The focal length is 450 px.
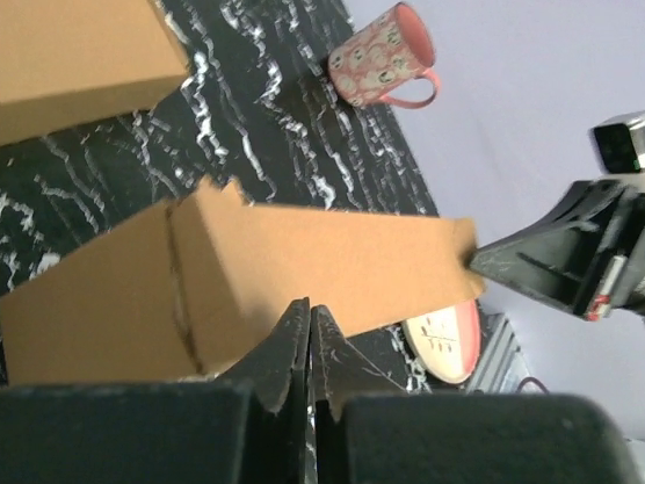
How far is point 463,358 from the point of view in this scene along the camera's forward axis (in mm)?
654

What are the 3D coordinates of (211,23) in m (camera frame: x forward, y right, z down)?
(0.477, -0.117, -0.229)

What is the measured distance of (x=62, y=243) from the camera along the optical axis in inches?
12.02

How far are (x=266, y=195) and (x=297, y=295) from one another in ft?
0.97

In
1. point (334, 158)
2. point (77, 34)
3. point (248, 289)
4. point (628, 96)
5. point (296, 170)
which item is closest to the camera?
point (248, 289)

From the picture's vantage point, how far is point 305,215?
8.03 inches

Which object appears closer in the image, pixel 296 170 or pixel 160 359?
pixel 160 359

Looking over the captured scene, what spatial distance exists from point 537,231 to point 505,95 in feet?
1.47

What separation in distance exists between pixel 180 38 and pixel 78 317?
1.072ft

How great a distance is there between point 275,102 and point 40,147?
26.8 centimetres

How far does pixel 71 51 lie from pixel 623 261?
15.36 inches

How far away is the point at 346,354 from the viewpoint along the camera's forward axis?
0.10 m

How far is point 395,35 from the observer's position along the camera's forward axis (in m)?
0.54

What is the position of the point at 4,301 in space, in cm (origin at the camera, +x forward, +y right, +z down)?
(25.8, -18.6, 3.5)

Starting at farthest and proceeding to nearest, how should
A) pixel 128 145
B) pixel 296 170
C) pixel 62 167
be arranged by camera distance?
pixel 296 170
pixel 128 145
pixel 62 167

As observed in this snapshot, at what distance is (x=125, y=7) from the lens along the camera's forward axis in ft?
1.06

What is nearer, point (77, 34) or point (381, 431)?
point (381, 431)

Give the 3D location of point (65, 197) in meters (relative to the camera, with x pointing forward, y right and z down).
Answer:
(0.315, -0.181, -0.031)

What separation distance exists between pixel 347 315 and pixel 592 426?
17.9 cm

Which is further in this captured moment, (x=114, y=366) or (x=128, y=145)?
(x=128, y=145)

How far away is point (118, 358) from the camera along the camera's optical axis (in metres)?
0.19

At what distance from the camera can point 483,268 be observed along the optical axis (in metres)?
0.33

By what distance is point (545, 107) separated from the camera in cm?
67.8
